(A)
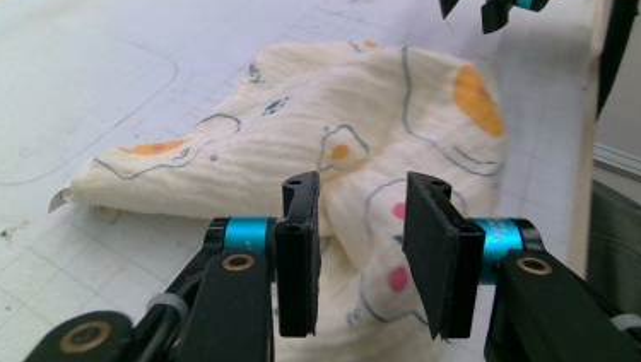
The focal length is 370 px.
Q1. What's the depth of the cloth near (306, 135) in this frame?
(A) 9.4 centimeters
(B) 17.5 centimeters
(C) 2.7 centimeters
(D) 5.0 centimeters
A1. (B)

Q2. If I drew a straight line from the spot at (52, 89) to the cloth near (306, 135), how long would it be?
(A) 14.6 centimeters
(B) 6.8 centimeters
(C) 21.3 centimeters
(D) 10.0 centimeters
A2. (C)

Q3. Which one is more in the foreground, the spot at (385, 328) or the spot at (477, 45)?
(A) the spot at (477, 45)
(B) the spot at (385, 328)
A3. (B)

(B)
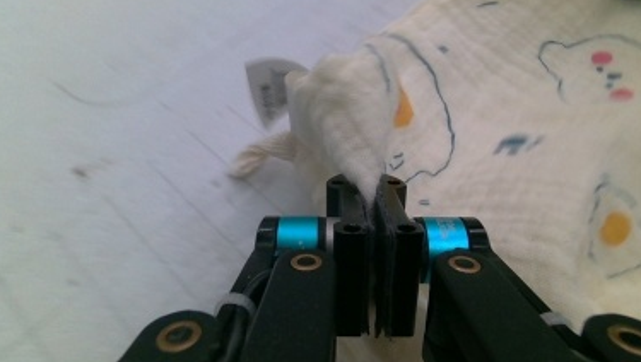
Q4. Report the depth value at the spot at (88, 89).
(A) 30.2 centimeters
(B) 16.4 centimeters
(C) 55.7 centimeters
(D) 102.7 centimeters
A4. (B)

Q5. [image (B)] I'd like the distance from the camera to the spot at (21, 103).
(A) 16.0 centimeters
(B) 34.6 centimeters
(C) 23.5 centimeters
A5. (A)

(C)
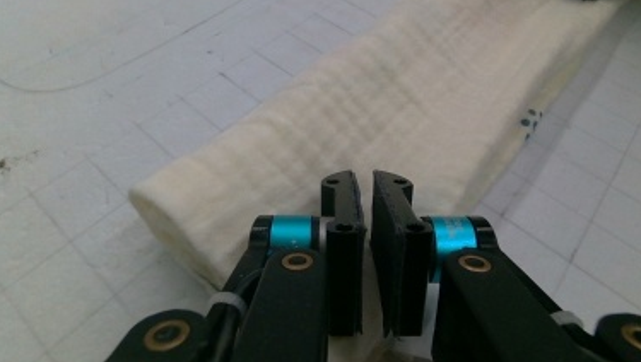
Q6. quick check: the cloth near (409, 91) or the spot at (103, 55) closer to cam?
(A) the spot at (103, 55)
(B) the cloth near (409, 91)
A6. (B)

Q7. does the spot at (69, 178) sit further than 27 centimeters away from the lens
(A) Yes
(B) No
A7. (B)

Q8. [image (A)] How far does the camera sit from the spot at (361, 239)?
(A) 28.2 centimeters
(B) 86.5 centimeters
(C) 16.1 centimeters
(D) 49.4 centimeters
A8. (C)

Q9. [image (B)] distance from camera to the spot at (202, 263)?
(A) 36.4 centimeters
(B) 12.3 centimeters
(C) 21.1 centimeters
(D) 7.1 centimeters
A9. (B)

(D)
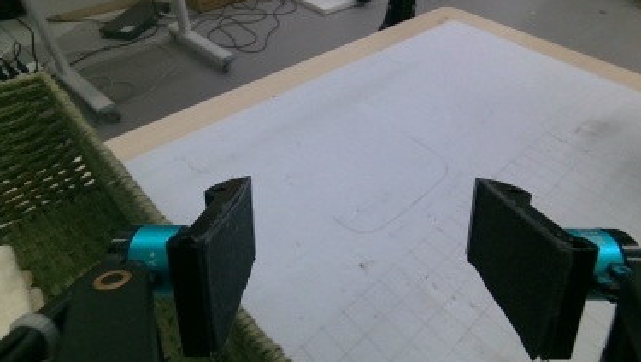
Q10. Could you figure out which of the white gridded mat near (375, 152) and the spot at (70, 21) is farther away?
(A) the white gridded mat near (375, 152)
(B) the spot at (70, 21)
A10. (B)

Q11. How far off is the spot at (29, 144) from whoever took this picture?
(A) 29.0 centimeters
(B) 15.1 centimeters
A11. (A)

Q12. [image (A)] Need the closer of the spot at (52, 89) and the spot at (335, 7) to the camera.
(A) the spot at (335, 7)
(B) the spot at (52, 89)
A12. (B)

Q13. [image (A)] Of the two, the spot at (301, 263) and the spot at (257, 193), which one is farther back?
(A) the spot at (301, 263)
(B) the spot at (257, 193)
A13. (B)

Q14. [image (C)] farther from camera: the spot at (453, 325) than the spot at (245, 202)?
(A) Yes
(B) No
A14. (B)

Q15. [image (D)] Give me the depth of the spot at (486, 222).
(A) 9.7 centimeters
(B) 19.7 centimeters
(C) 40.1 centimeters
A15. (A)

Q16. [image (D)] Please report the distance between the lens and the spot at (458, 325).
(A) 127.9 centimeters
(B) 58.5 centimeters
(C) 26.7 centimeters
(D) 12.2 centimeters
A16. (C)

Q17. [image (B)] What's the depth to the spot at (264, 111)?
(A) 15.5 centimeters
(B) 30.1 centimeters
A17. (A)

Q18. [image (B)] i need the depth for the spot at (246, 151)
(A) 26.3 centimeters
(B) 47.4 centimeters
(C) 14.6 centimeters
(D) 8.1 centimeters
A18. (C)

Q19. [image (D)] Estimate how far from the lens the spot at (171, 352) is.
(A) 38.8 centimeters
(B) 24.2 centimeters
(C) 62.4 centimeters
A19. (B)

